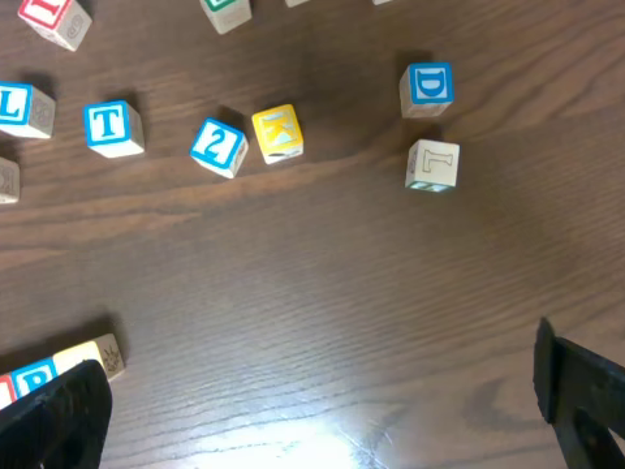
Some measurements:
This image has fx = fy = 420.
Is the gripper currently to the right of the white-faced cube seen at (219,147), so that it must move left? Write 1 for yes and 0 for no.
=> 1
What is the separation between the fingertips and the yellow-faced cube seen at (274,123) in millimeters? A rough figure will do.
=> 233 millimetres
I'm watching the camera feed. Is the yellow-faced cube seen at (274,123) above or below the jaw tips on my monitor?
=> above
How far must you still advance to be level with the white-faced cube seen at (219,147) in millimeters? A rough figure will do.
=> 220 millimetres
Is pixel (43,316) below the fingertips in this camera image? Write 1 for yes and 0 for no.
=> 0
